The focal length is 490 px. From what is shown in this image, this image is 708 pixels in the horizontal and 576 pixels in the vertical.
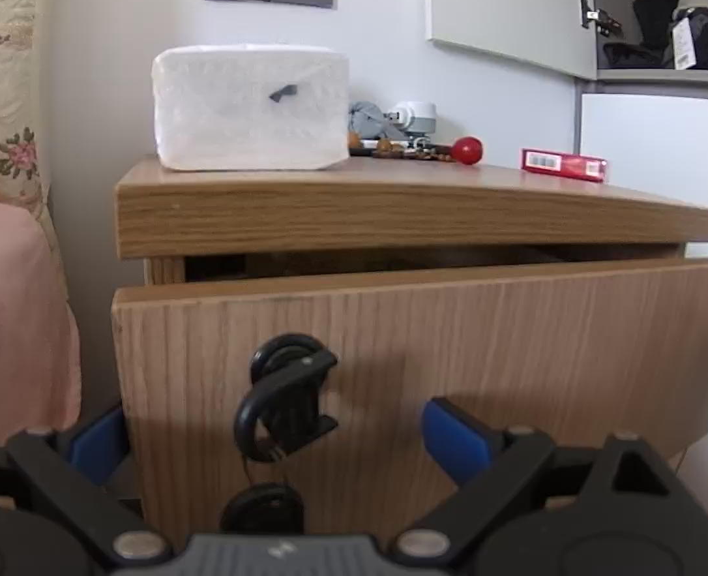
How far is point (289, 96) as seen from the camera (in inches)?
7.88

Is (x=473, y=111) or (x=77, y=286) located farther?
(x=473, y=111)

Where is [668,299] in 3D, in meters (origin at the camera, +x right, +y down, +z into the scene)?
(0.150, 0.005, 0.193)

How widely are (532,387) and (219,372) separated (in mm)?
112

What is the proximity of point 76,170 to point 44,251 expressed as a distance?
0.21m

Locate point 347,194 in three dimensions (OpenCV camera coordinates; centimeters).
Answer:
(-0.2, -3.3, 17.0)

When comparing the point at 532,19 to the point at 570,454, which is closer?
the point at 570,454

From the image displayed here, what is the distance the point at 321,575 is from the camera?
0.177ft

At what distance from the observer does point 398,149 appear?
48.3 centimetres

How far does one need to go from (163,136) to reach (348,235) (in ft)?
0.29

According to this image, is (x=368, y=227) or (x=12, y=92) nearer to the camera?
(x=368, y=227)

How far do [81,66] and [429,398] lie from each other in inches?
22.03

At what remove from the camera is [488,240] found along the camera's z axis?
202mm

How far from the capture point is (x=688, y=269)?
19.5cm

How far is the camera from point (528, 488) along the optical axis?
79 millimetres

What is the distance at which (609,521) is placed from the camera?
0.06m

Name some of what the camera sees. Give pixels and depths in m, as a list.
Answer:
- white wardrobe [681, 169]: 0.581 m
- white tissue pack [251, 107]: 0.195 m

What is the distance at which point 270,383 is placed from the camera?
0.11 metres
